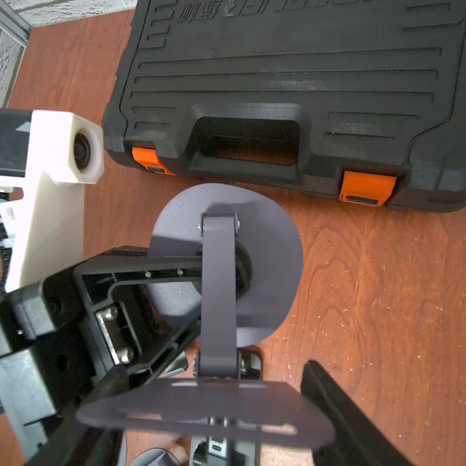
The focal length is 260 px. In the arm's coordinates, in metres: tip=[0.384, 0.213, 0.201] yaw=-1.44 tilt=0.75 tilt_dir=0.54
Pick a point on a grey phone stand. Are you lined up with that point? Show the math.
Grey phone stand: pixel (228, 249)
Going straight down, the gripper lands at: (227, 371)
Gap right in the picture: about -0.001 m
Gap up in the picture: about 0.046 m
Picture right, in the arm's axes = (cos(yaw), sin(yaw)) = (cos(-1.44), sin(-1.44)) = (0.130, -0.991)
Picture up, in the arm's axes = (-sin(yaw), cos(yaw)) = (0.991, 0.130)
Move = gap right * picture right + gap up * picture up = -0.001 * (0.130, -0.991) + 0.046 * (0.991, 0.130) = (0.045, 0.007) m
New position = tip + move = (0.384, 0.213) + (0.045, 0.007) = (0.429, 0.220) m
Distance to move = sqrt(0.045^2 + 0.007^2) = 0.046 m
Lined up (within 0.02 m)? 0.046 >= 0.02, so no
